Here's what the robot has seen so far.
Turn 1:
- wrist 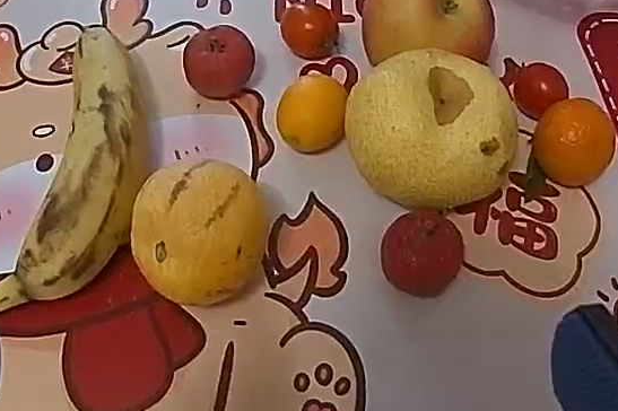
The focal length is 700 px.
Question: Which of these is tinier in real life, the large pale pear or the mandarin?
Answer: The mandarin

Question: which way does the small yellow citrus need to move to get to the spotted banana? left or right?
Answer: Left

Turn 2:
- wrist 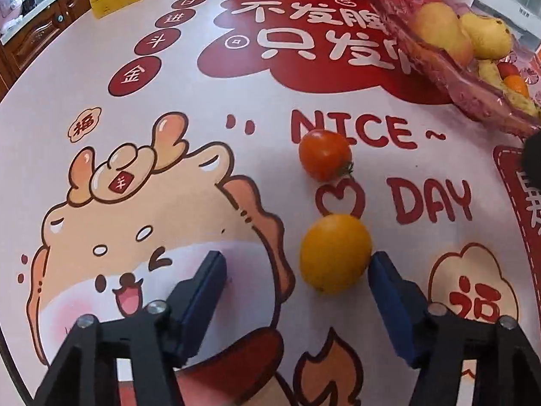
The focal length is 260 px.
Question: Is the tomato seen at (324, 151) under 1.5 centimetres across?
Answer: Nope

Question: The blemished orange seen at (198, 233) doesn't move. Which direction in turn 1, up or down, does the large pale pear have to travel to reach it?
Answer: Down

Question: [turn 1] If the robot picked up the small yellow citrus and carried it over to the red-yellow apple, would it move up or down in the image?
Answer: Up

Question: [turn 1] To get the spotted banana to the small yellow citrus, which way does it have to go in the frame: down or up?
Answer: Up

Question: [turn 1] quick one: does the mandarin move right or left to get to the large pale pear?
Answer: Left

